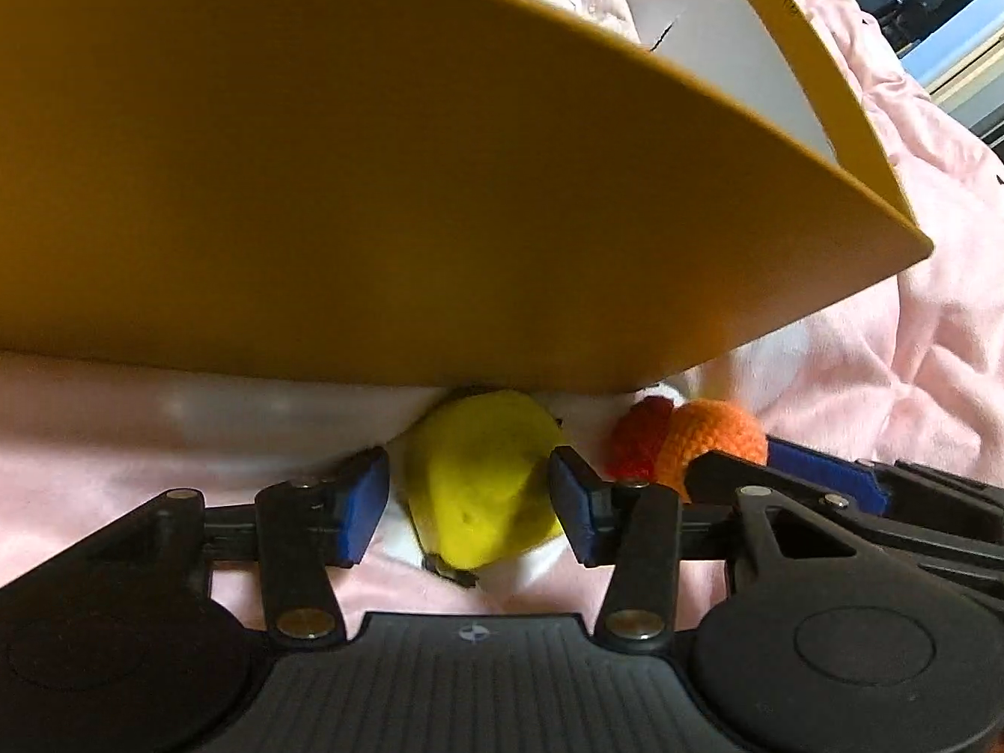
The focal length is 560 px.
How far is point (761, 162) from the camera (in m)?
0.07
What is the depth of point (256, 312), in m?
0.10
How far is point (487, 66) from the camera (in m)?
0.05
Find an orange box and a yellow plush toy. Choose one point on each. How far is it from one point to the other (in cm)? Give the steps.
Orange box: at (336, 165), depth: about 6.4 cm
Yellow plush toy: at (478, 487), depth: about 13.8 cm
Offset across the image: about 6.2 cm
Depth offset = 13.8 - 6.4 = 7.4 cm
Total distance = sqrt(offset across the image^2 + depth offset^2) = sqrt(6.2^2 + 7.4^2) = 9.7 cm
